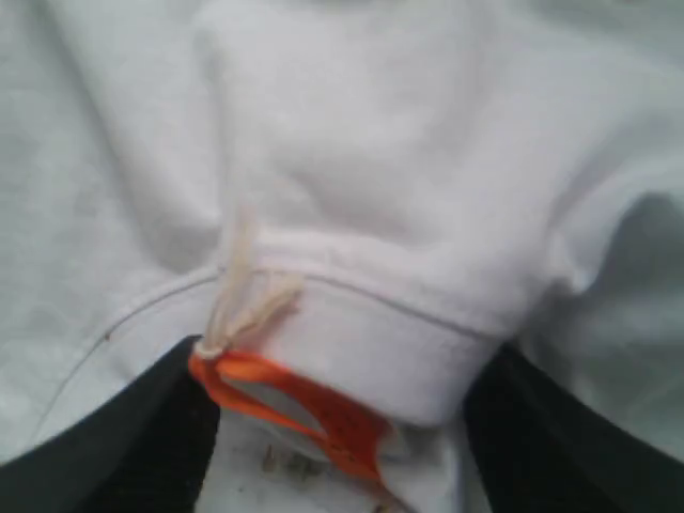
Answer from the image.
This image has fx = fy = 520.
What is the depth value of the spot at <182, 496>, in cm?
approx. 9.6 centimeters
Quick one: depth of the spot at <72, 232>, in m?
approx. 0.142 meters
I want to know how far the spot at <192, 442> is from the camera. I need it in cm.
approx. 10.0 centimeters
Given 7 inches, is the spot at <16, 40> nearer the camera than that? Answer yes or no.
yes
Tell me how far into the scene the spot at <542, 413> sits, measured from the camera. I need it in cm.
approx. 8.3 centimeters
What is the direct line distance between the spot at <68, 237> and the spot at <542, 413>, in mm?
approx. 122 millimeters
